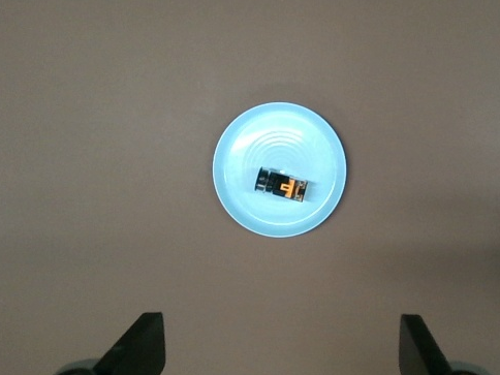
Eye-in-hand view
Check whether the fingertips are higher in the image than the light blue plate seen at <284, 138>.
no
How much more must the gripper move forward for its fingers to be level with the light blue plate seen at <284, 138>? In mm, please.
405
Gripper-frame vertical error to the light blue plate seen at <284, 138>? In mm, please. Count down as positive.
-92
